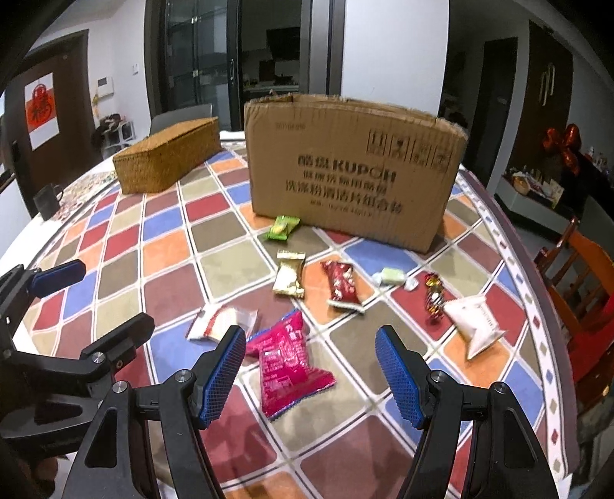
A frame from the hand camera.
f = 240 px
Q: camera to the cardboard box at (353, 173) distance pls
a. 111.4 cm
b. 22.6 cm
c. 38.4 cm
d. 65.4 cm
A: b
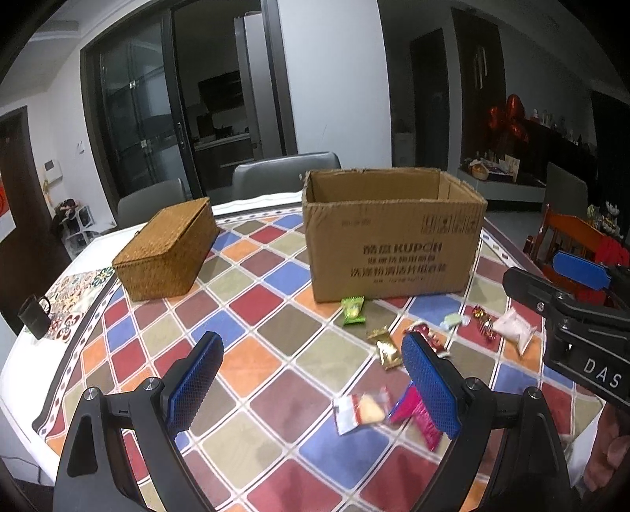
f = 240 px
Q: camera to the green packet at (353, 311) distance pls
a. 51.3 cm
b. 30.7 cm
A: b
